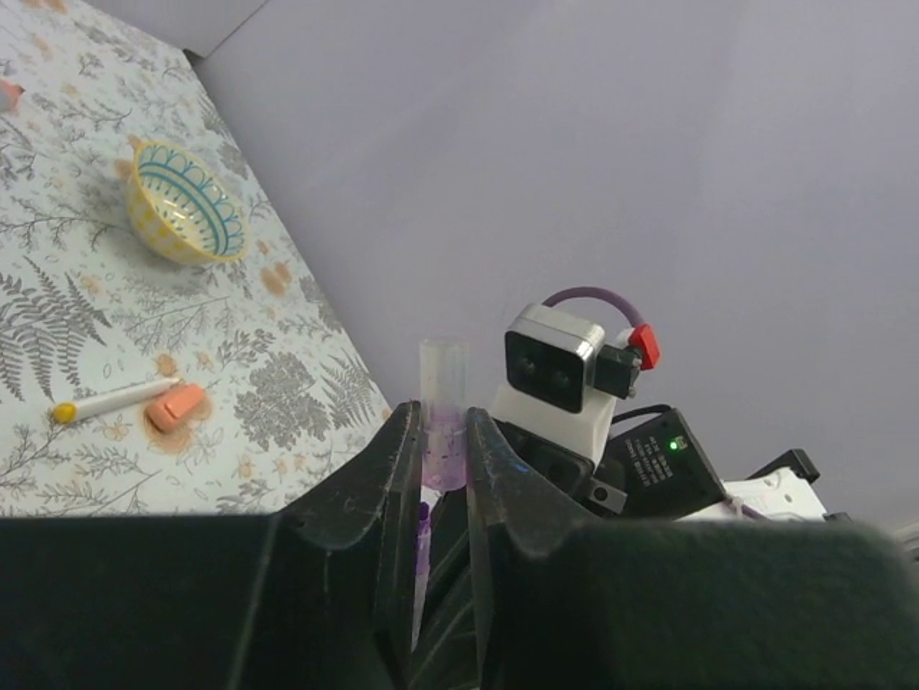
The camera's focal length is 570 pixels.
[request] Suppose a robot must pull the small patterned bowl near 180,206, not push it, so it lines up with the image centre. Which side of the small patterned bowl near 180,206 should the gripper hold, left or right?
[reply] Right
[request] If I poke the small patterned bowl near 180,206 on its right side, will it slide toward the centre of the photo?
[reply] No
